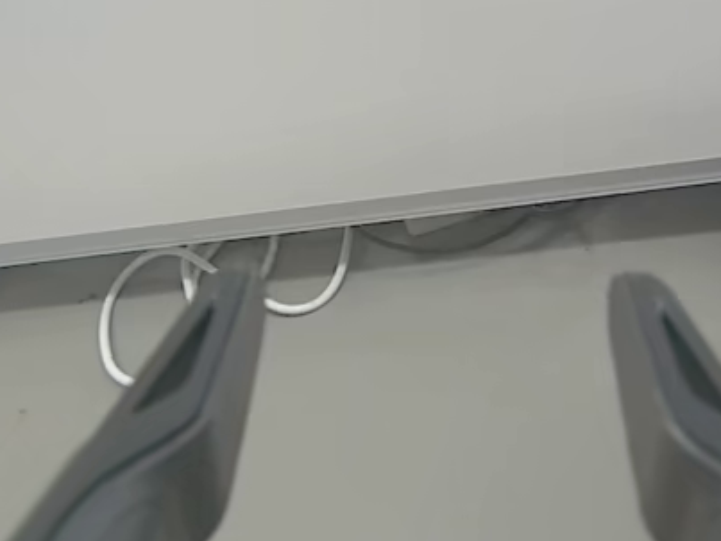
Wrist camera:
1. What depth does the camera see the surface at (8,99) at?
About 59.3 cm.
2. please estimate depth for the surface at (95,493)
About 7.7 cm.
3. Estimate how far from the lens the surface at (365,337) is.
About 63.4 cm.
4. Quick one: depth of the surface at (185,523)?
About 8.5 cm.
